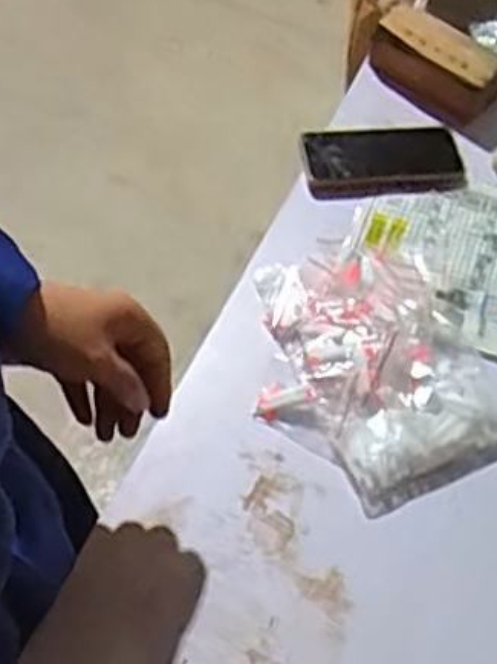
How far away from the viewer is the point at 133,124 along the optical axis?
204.6cm

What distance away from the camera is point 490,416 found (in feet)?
2.239

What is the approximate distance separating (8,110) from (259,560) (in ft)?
5.939

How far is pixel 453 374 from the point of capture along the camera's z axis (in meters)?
0.701

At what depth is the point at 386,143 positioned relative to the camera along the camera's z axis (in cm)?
86.5

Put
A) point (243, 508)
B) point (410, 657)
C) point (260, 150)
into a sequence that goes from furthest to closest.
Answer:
1. point (260, 150)
2. point (243, 508)
3. point (410, 657)

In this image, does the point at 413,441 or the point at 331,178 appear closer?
the point at 413,441

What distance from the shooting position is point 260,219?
5.650 feet

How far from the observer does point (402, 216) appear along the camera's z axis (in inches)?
32.42

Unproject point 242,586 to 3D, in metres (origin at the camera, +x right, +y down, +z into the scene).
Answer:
(-0.004, 0.185, 0.613)

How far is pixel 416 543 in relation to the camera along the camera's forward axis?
2.069 ft

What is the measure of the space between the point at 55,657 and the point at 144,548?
0.312ft

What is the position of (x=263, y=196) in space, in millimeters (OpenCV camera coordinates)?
(34, -276, 1771)

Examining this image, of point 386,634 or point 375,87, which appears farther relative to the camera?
point 375,87

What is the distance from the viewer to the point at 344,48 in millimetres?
1968

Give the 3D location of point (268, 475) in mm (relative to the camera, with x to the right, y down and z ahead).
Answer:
(16, 112, 661)

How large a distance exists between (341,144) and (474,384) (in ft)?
0.947

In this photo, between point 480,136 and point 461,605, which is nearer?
point 461,605

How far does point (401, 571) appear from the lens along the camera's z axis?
0.619 meters

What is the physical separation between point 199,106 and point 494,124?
4.039 feet

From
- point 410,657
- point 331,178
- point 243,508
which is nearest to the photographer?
point 410,657

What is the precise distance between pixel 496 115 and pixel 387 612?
1.809ft

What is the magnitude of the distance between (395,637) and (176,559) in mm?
167
